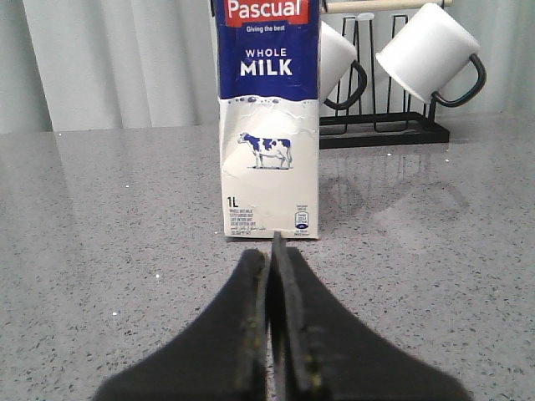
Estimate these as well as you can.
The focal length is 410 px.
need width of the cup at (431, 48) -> approximately 11.6 centimeters
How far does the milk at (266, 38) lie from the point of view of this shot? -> approximately 26.9 centimeters
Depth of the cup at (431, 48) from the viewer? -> approximately 47.3 centimeters
